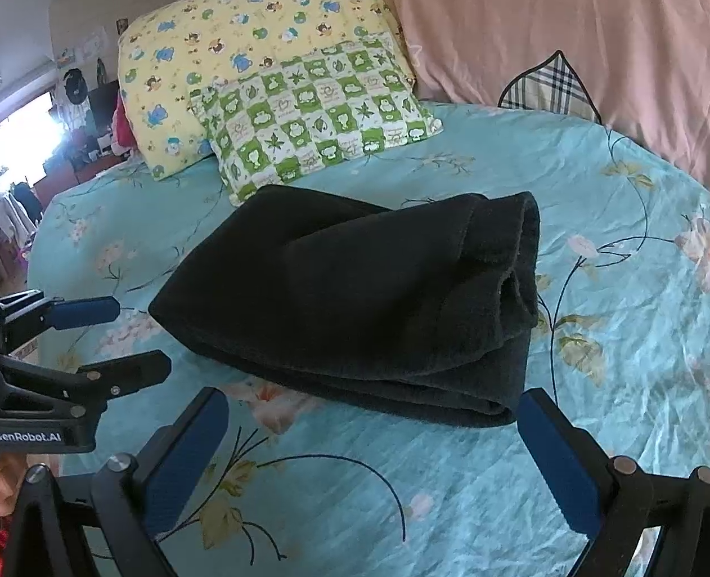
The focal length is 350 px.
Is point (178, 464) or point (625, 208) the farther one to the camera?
point (625, 208)

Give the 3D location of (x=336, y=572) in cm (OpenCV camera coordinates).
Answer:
(-1.1, 13.7, 12.5)

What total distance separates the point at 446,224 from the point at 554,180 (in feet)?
0.828

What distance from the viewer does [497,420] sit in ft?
0.536

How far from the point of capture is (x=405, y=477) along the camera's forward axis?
6.28 inches

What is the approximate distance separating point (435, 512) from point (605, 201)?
0.342 meters

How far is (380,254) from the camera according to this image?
186 mm

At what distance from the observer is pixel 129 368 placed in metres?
0.143

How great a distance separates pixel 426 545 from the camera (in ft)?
0.424

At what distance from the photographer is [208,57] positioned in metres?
0.446

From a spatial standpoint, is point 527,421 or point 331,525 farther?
point 331,525

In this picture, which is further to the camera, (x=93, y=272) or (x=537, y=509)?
(x=93, y=272)

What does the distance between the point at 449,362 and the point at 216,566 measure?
16.5 centimetres

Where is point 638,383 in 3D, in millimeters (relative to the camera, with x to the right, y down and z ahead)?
(180, 61, 159)

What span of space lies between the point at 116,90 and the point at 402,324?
9.788 feet

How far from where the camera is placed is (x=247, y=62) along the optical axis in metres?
0.472

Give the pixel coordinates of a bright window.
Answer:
(21, 138)

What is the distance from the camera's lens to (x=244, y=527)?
5.75 inches
